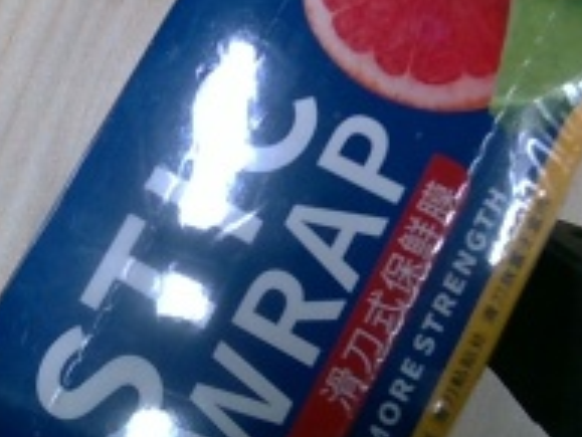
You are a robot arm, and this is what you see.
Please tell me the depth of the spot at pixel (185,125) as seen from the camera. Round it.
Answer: 7 centimetres.
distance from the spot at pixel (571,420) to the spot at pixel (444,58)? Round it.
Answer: 5 centimetres.
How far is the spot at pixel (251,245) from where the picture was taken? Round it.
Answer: 7 centimetres.
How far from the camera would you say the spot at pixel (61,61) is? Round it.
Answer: 12 centimetres.
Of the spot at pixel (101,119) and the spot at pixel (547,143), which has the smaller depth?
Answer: The spot at pixel (547,143).
